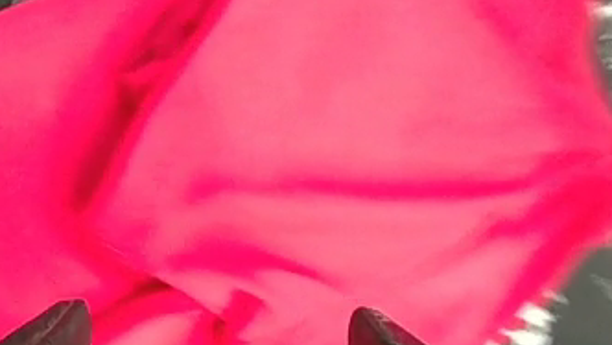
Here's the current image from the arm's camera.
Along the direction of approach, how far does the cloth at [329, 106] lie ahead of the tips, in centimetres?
11.1

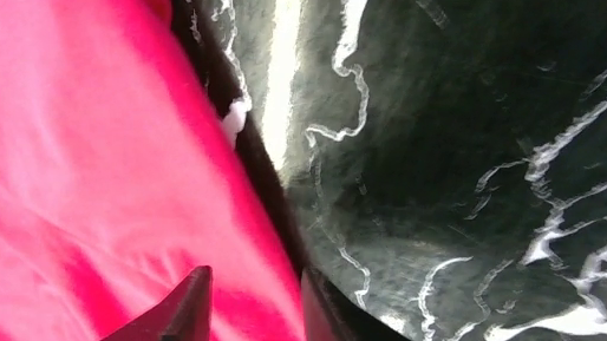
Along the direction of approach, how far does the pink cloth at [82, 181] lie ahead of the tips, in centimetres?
5.3

